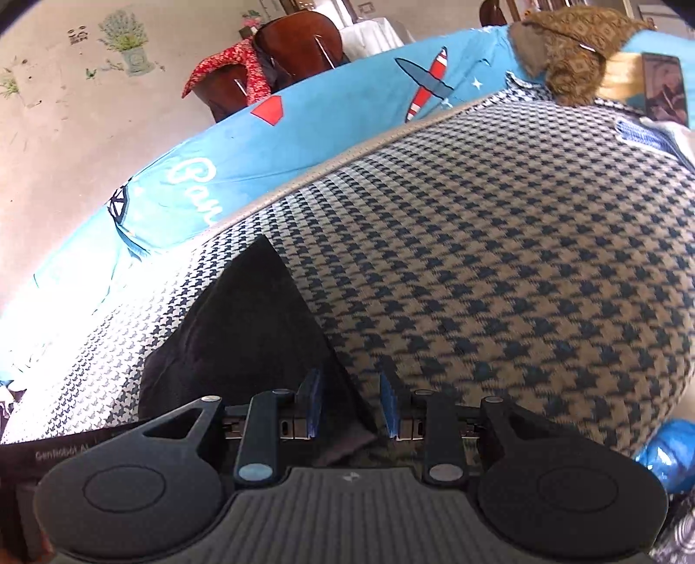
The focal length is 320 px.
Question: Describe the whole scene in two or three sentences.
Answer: A black gripper with two jaws faces a piece of furniture covered in patterned fabric, with a dark cloth lying on it. Behind it is a bright blue fabric with printed designs, and brown chair backs stand against a pale wall decorated with a painted potted plant. A brown patterned cloth and a phone-like object sit toward the upper right.

Question: Can you measure the spot at [376, 44] to the houndstooth cover at [499, 260]? Round it.
Answer: The segment joining the spot at [376, 44] and the houndstooth cover at [499, 260] has a length of 1.55m.

Question: Depth check: which is nearer the camera, the spot at [231, 286] or the spot at [493, 105]?
Answer: From the camera's viewpoint, the closer of the spot at [231, 286] and the spot at [493, 105] is the spot at [231, 286].

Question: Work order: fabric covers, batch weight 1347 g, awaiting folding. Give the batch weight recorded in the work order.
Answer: 1347 g

Question: Let me know the depth of the houndstooth cover at [499, 260]. Round it.
Answer: The camera is separated from the houndstooth cover at [499, 260] by 0.23m.

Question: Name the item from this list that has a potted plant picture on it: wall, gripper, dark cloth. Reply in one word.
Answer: Wall

Question: When you look at this picture and think about how far things are from the camera, which would you say is nearer, the spot at [500, 263] or the spot at [376, 44]?
Answer: Of the spot at [500, 263] and the spot at [376, 44], the shallower in depth is the spot at [500, 263].

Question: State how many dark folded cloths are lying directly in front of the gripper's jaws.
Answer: One dark cloth

